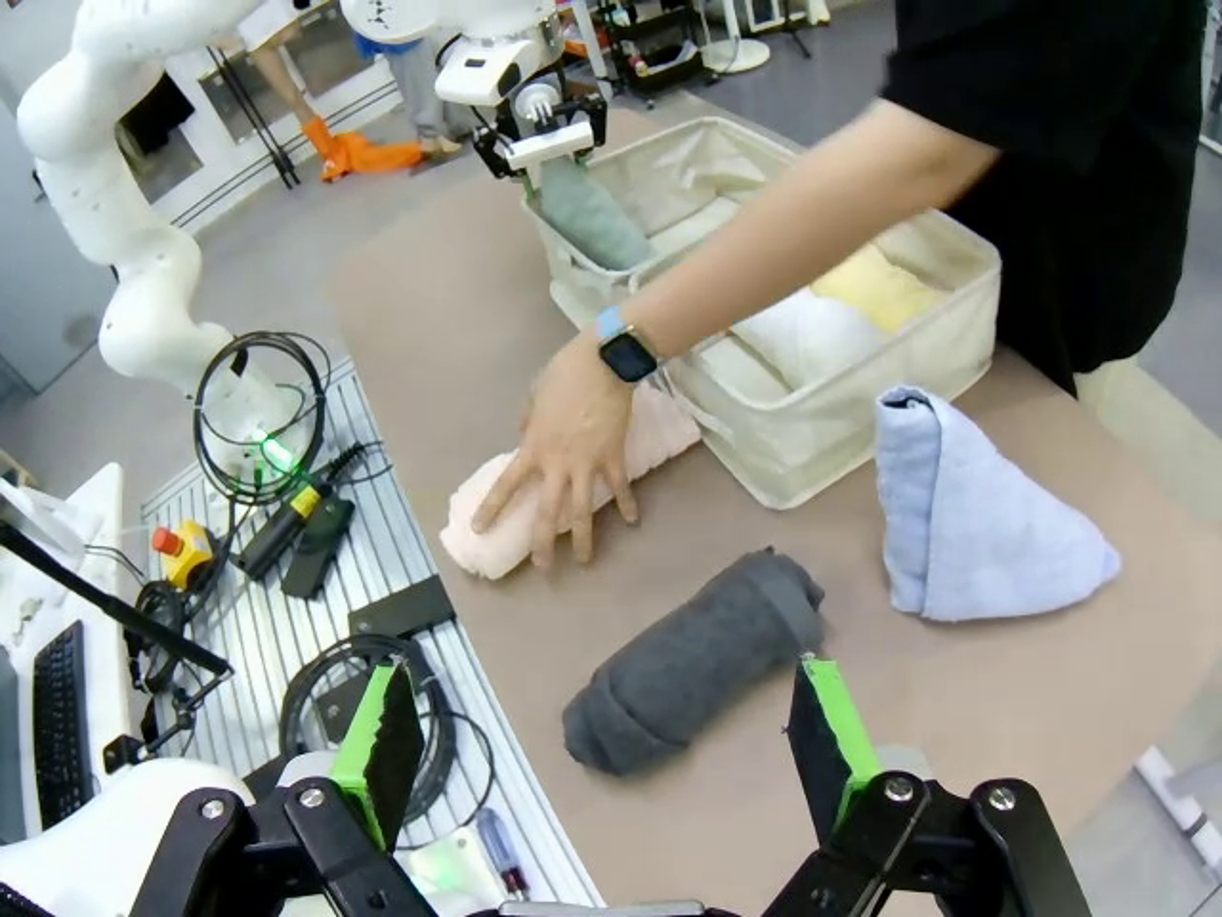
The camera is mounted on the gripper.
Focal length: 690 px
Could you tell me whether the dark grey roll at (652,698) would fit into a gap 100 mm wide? yep
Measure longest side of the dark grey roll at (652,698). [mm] It's about 214 mm long.
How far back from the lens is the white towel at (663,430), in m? Maybe 0.618 m.
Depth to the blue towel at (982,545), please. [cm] The camera is 42.9 cm from the blue towel at (982,545).
